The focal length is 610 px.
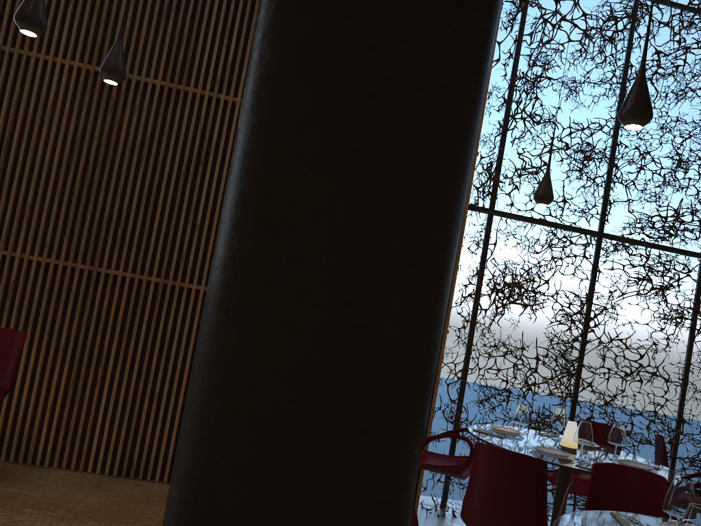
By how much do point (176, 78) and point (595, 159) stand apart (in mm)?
4783

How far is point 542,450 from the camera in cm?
475

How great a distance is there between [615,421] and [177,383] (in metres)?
4.78

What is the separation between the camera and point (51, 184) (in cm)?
581

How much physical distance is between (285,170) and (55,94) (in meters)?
6.19

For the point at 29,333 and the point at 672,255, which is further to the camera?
the point at 672,255

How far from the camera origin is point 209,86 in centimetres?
605

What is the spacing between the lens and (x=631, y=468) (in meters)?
3.91

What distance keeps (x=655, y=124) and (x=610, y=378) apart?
3.08 m

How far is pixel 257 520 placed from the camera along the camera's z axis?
0.60 metres

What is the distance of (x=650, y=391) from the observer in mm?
7151

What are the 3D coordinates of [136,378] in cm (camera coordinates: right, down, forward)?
(-208, 96, 591)

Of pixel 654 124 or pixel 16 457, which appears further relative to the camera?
pixel 654 124

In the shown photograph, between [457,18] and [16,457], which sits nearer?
[457,18]

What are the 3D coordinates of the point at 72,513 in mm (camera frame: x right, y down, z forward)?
(-2182, 1839, 4771)

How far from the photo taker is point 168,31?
6013 mm

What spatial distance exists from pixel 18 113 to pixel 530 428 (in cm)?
629

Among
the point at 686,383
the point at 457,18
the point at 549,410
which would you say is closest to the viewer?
the point at 457,18

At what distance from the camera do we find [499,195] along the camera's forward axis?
22.8ft

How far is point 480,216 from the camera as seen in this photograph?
22.7ft

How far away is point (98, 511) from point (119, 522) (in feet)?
0.91

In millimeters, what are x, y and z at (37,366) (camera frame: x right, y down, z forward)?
(-2952, 819, 5733)

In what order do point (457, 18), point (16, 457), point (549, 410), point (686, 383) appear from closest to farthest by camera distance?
point (457, 18), point (16, 457), point (549, 410), point (686, 383)
